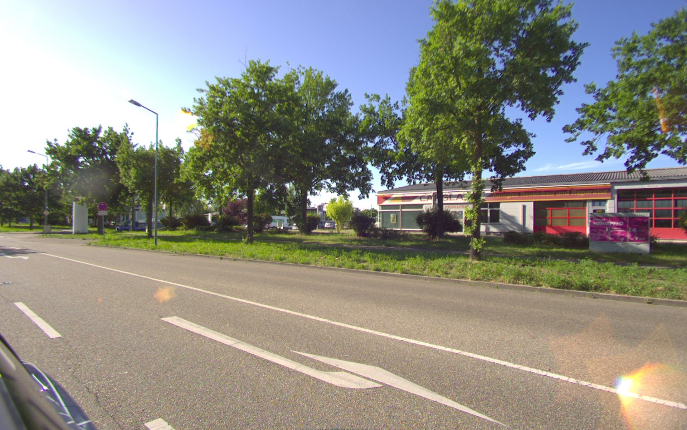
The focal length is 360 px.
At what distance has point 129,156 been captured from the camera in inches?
1069

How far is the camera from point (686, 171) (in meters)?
24.7

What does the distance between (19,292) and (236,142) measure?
10690 mm

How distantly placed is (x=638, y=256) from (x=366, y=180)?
1780cm

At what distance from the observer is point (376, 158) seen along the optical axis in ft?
68.8

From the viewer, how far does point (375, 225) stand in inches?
1048

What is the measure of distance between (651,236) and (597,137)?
4794 millimetres

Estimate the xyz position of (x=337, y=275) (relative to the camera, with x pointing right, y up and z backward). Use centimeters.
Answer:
(-2, -192, -1150)

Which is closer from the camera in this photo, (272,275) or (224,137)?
(272,275)

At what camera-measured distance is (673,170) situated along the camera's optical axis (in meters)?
26.2

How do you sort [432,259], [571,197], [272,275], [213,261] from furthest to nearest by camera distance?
1. [571,197]
2. [213,261]
3. [432,259]
4. [272,275]

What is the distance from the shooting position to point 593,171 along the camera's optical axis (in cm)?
3220

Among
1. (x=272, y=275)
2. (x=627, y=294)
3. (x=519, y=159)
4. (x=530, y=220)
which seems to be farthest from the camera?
(x=530, y=220)

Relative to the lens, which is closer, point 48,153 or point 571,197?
point 571,197

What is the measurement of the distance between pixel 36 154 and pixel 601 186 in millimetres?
51800

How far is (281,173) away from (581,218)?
2288cm

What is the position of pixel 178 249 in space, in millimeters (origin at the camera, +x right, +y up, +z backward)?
(-9019, -1946, -20210)

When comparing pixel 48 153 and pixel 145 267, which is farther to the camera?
pixel 48 153

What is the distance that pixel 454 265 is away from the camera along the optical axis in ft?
36.8

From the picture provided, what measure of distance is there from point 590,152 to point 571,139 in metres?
1.46

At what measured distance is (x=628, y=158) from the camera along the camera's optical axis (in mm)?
18520

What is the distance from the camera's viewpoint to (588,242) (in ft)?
56.2

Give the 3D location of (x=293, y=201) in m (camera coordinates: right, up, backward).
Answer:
(-2.32, 0.63, -18.33)
